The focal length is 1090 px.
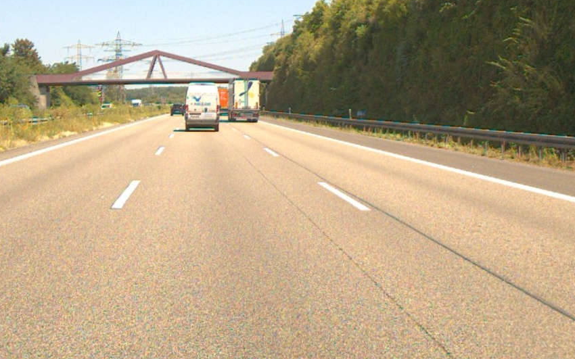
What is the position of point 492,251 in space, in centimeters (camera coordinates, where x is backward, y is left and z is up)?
(-1181, -216, -71)

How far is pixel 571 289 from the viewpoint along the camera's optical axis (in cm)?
942

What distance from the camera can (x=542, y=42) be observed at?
4222 cm

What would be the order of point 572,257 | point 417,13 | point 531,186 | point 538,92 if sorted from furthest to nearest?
point 417,13, point 538,92, point 531,186, point 572,257

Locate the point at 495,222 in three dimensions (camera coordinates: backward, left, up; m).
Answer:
(-14.69, -2.74, -0.54)

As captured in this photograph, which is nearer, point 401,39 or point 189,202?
point 189,202

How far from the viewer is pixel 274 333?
749 centimetres

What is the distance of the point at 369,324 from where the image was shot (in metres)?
7.84

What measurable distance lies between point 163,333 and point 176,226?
21.2 feet

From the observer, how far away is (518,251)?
11807 mm

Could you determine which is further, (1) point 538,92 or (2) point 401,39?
(2) point 401,39

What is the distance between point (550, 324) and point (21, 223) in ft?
26.0

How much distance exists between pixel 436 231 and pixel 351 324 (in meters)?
6.03

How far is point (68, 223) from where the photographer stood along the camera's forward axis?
45.9ft

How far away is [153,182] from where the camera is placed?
2176 cm

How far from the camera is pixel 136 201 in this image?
17343mm

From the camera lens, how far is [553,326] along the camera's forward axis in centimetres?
787

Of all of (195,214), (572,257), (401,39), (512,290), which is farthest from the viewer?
(401,39)

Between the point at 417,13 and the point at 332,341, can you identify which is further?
the point at 417,13

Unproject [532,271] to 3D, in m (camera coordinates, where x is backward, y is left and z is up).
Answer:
(-10.48, -2.29, -0.81)

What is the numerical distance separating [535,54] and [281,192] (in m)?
24.8

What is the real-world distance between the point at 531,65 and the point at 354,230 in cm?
2977

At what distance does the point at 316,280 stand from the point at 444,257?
81.6 inches
